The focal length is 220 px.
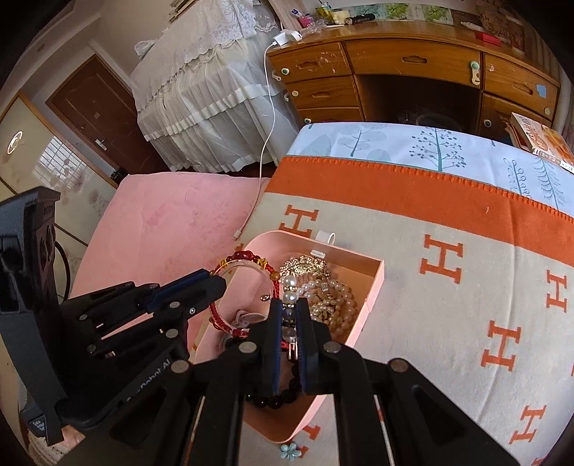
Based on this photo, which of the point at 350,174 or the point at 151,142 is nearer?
the point at 350,174

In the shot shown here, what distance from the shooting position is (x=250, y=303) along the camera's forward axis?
9.61 inches

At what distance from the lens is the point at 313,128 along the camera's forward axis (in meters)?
0.356

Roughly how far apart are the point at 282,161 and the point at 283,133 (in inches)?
33.52

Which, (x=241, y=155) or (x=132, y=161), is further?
(x=132, y=161)

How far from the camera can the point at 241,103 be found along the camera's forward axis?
34.90 inches

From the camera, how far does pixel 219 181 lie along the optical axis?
633 millimetres

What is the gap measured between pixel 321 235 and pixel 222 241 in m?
0.331

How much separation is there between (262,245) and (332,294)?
0.087 metres

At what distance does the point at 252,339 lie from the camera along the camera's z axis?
87 millimetres

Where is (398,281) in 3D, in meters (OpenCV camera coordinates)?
(0.107, 0.034, 0.191)

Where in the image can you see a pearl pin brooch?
[289,287]

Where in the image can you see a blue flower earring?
(289, 451)

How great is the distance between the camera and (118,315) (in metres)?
0.116

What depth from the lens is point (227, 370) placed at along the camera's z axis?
0.067 metres

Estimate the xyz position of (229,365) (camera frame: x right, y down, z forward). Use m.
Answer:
(-0.021, 0.043, 0.069)

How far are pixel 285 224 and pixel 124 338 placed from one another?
0.225 m

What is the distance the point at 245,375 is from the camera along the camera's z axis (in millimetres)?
71

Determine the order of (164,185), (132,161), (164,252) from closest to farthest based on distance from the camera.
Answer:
1. (164,252)
2. (164,185)
3. (132,161)
